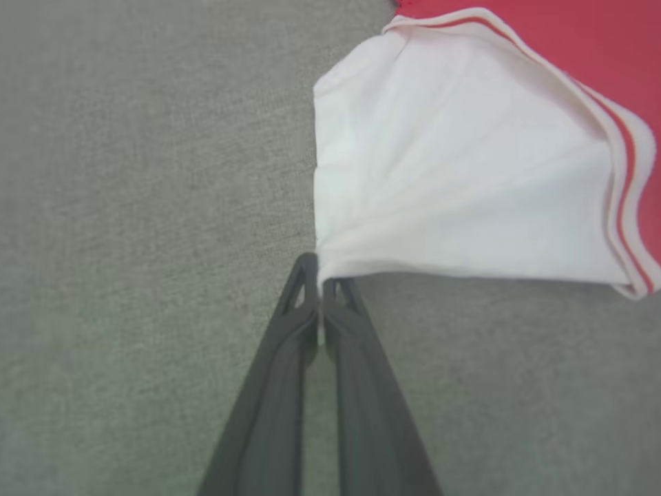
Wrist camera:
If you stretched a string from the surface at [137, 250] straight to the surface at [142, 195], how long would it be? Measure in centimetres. around 2.6 cm
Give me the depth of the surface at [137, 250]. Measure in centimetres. around 14.3 cm
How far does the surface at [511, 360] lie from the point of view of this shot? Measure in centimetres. around 11.8 cm
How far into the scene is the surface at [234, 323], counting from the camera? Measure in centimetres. around 12.9 cm
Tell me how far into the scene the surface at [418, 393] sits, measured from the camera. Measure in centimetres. around 11.8 cm
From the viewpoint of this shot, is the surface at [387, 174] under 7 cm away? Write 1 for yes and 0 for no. 0
